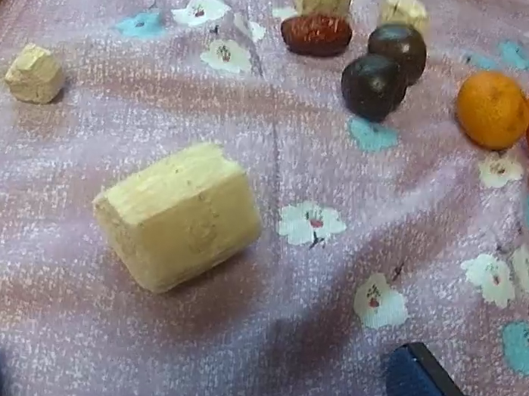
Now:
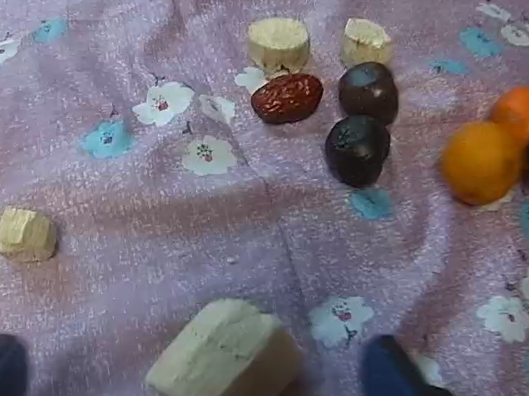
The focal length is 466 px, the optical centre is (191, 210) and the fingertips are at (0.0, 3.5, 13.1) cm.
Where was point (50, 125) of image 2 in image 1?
[93, 8]
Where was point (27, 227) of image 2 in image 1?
[39, 60]
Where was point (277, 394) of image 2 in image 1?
[221, 256]
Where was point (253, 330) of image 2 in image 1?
[212, 165]
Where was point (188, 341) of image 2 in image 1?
[149, 167]
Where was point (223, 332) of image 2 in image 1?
[182, 160]
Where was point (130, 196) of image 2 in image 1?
[143, 65]
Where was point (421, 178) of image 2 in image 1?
[426, 136]
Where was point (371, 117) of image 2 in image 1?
[393, 61]
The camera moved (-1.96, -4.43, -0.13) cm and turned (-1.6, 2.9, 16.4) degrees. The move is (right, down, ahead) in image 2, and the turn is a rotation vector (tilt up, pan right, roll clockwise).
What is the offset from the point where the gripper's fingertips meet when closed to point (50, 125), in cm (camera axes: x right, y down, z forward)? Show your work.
Match in image 1: (93, 8)
Lens distortion: too large to triangulate
Depth by eye ≈ 19.4 cm
Right of the camera ≈ -6.2 cm
Down from the camera ≈ -3.7 cm
From the fingertips = (right, down, depth) − fingertips = (-6.2, -3.7, 19.4) − (0.0, 3.5, 13.1) = (-6.2, -7.2, 6.3) cm
Between the fingers? no
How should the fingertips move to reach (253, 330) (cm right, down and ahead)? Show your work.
Match in image 1: (212, 165)
Lens distortion: small
Corrected for the turn = (212, 165) rotated by (1.6, -2.9, -16.4) degrees = (173, 151)
Disparity in y = 151 − 330 = -179 px
Pixels from centre = 151 − 210 = -59 px
Depth = (focal length × move down − pixels from centre × move ahead) / disparity = (466 × (-4.43) − (-59) × (-0.13)) / (-179) = (-2064.38 − 7.67) / (-179) = -2072.05 / (-179) = 11.6 cm
Right of the camera = (x − centre x) × depth / focal length = (253 − 191) × 11.6 / 466 = 1.5 cm
Down from the camera = (y − centre y) × depth / focal length = (330 − 210) × 11.6 / 466 = 3.0 cm
From the fingertips = (right, down, depth) − fingertips = (1.5, 3.0, 11.6) − (0.0, 3.5, 13.1) = (1.5, -0.5, -1.5) cm
Between the fingers? yes
